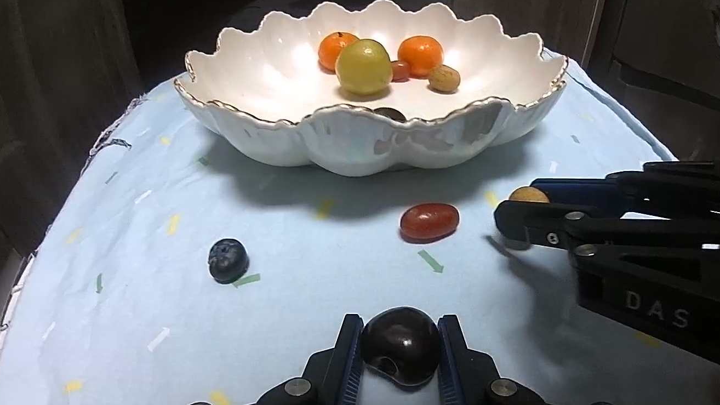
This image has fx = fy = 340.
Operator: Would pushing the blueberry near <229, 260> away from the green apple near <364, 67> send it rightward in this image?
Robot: no
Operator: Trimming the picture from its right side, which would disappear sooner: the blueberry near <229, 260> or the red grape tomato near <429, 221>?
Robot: the red grape tomato
